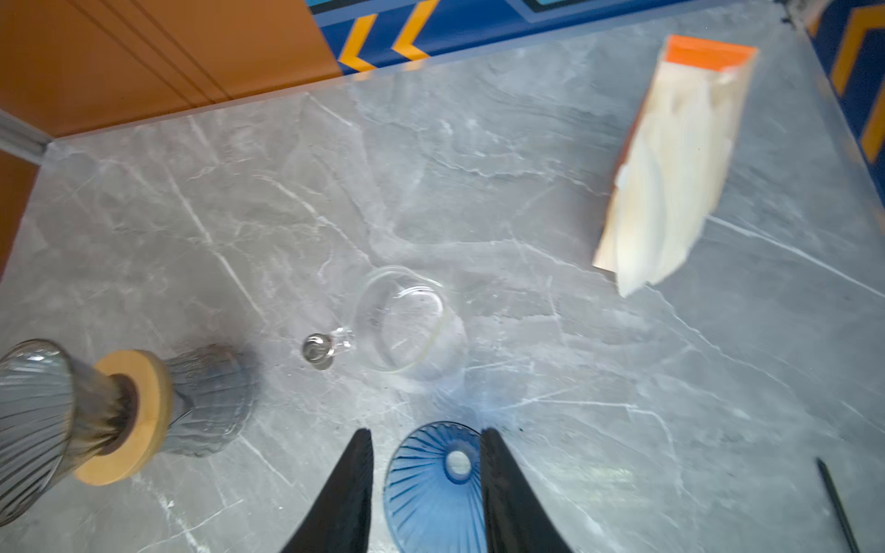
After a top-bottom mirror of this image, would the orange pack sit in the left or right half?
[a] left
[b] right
b

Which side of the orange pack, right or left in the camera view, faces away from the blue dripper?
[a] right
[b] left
a

